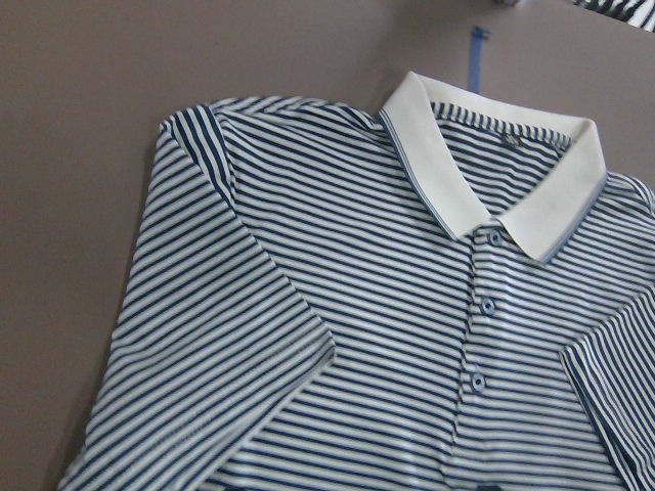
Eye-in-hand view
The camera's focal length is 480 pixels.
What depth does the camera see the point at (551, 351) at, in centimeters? 32.4cm.
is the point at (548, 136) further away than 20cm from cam Yes.
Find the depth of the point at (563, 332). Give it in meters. 0.331m.
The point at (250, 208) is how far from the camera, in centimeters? 28.4cm.
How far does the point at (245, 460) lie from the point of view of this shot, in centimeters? 25.2cm.
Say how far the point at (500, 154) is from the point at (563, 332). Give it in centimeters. 13.2cm.
